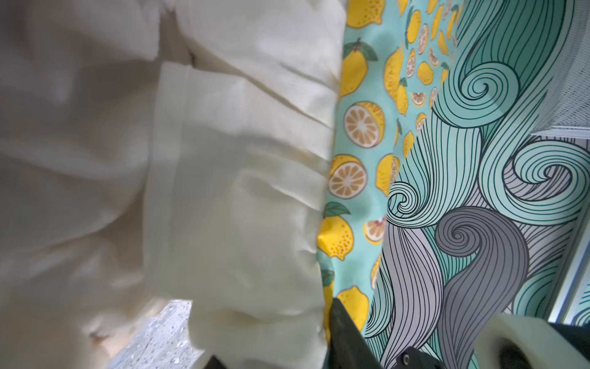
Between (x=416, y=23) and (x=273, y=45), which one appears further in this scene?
(x=416, y=23)

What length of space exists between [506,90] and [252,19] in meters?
0.628

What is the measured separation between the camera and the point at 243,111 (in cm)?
7.0

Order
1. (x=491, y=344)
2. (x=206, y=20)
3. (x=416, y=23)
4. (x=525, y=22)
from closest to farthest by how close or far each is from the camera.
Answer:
(x=206, y=20), (x=491, y=344), (x=416, y=23), (x=525, y=22)

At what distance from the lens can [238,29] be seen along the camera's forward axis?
2.62 inches

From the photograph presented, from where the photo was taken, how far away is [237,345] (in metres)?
0.068

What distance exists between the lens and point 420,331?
1.752 ft

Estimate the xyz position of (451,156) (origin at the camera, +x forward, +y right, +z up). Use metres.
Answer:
(0.502, 0.388, 0.070)

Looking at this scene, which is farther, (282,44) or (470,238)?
(470,238)

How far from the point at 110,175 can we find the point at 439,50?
251 millimetres

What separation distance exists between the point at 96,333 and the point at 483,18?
0.752 metres

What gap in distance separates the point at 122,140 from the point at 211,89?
0.033 metres

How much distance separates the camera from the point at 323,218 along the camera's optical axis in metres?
0.090

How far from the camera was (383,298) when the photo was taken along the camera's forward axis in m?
0.585

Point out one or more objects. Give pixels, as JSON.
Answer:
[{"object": "cream ruffle", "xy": [243, 191]}]

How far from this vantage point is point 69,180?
6.3cm

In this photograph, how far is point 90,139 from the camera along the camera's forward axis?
0.208ft

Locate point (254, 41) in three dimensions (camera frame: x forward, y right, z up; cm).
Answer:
(6.8, -1.2, 4.5)
